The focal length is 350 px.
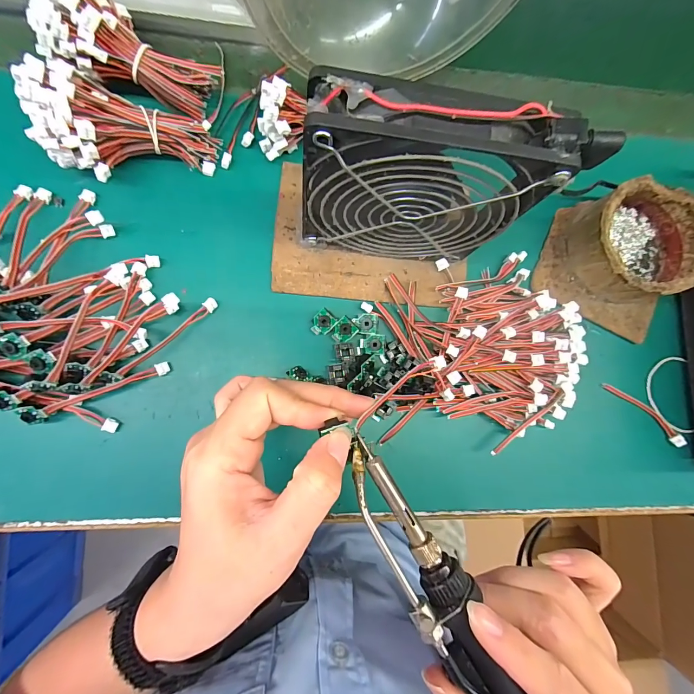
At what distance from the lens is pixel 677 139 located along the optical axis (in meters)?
0.310

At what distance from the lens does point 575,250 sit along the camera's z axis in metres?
0.272

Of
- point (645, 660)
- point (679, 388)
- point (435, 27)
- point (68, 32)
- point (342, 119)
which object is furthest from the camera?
point (645, 660)

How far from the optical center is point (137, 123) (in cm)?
22.1

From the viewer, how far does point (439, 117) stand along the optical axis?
0.142 m

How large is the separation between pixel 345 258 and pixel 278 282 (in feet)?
0.171

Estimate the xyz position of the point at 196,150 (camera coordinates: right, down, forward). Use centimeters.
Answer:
(-10.5, -13.7, 24.3)

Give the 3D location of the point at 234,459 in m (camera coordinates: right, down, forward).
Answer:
(-0.046, 0.046, 0.140)

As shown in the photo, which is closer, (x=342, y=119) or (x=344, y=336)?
(x=342, y=119)

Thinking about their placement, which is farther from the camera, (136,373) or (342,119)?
(136,373)

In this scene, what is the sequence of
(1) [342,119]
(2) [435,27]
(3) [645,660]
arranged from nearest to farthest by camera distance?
(1) [342,119]
(2) [435,27]
(3) [645,660]

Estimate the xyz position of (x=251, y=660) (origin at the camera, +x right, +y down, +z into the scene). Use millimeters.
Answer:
(-55, 180, 198)

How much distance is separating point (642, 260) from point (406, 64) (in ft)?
0.797

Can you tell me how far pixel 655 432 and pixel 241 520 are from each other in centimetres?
32.1

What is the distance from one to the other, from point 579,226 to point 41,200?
38.4cm

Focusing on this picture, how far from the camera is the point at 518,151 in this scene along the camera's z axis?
14.8 centimetres

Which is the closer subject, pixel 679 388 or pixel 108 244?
pixel 108 244

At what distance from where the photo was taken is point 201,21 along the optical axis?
0.253m

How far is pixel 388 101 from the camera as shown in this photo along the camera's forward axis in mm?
143

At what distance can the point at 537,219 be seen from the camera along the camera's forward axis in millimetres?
284

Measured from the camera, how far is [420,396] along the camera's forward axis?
9.53 inches

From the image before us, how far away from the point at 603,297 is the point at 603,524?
0.964m

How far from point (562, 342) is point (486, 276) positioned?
0.071m
